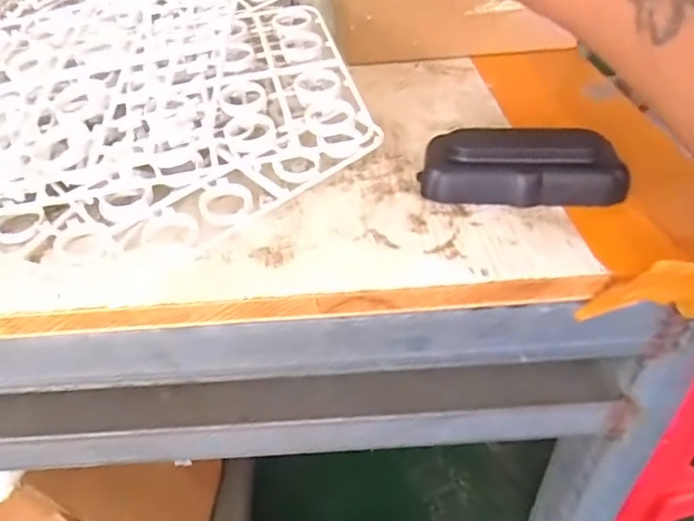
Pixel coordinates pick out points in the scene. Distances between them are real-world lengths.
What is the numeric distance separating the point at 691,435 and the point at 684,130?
60.6cm

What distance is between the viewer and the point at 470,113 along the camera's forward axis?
38.0 cm

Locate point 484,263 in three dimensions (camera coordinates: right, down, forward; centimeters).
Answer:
(6.5, 0.1, 25.9)

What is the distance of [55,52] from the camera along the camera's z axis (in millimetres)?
306

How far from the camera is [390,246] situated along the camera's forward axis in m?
0.273

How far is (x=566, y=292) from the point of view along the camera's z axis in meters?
0.257

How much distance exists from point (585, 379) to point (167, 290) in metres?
0.254

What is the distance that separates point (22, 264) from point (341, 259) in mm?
161

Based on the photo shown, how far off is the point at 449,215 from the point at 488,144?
0.149ft

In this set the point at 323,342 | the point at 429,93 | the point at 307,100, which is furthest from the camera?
the point at 429,93

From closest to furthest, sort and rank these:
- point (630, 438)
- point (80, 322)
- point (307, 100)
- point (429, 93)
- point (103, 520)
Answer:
point (80, 322) → point (307, 100) → point (630, 438) → point (429, 93) → point (103, 520)

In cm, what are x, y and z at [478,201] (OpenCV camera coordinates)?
(7.1, -3.2, 29.6)

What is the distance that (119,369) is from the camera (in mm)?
291

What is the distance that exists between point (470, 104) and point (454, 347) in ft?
0.622

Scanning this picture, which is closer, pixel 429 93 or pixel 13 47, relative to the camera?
pixel 13 47

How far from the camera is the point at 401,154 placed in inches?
13.47

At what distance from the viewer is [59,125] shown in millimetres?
254

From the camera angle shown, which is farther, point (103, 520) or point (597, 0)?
point (103, 520)

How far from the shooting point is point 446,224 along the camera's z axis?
0.933 feet

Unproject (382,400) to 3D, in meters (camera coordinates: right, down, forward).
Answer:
(0.023, 0.090, 0.352)

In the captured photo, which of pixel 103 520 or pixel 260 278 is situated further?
pixel 103 520

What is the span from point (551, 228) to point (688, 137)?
72 mm

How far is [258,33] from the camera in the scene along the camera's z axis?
0.370 meters
